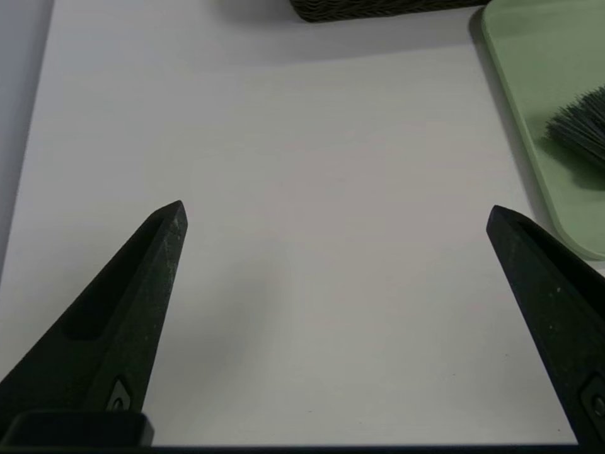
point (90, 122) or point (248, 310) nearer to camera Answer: Point (248, 310) is closer.
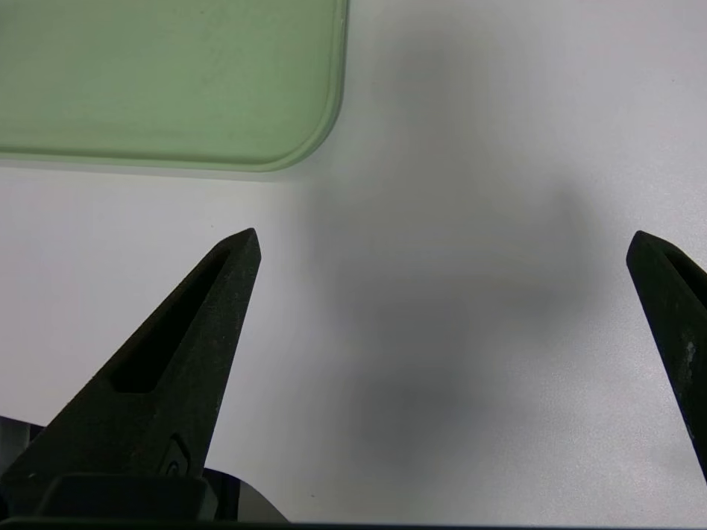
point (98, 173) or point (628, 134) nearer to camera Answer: Point (628, 134) is closer.
